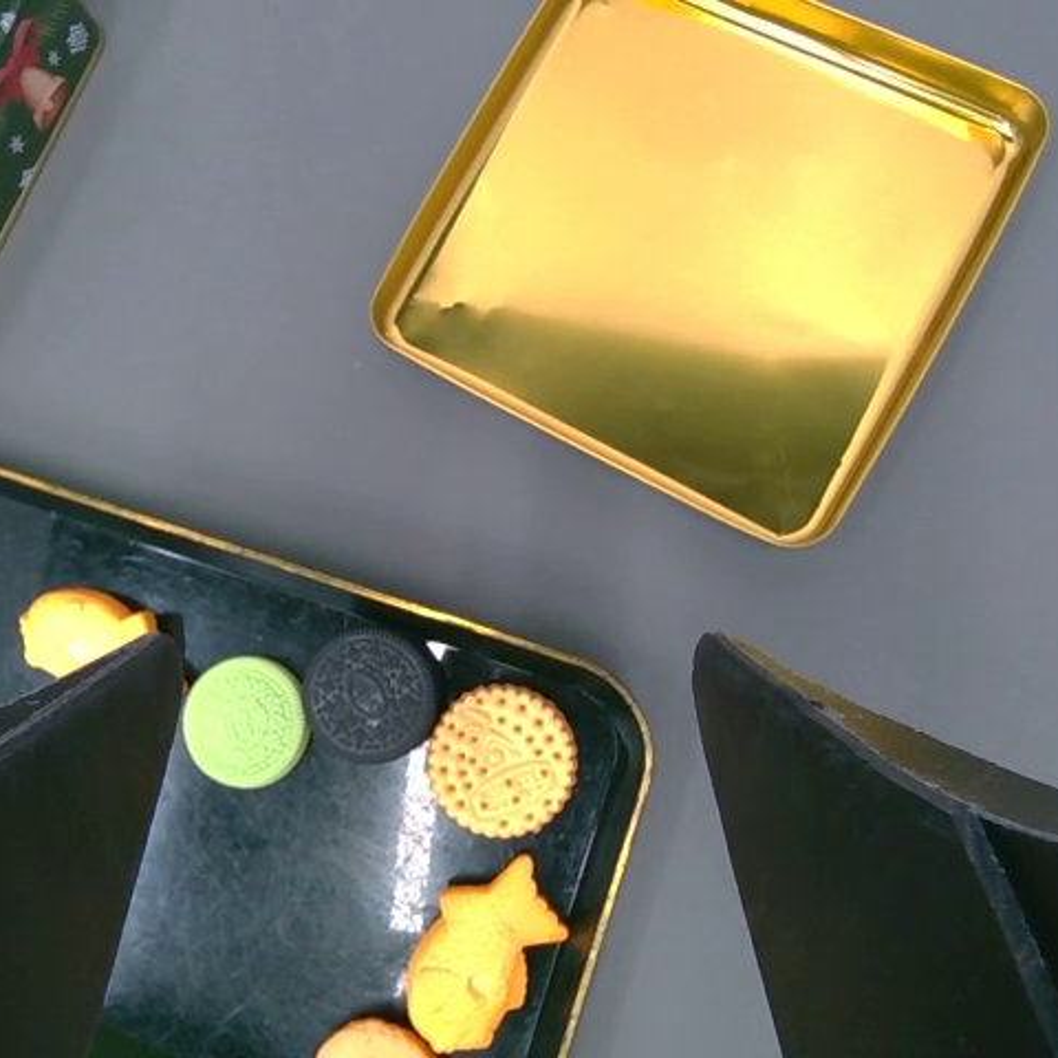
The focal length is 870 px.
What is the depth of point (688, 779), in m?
0.280
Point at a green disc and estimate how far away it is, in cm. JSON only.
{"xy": [243, 717], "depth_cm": 29.3}
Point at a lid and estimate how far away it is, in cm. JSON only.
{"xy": [699, 243], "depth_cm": 29.9}
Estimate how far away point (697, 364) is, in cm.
29.4
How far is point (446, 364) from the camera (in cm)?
30.8
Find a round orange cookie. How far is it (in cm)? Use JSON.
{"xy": [503, 761], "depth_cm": 27.5}
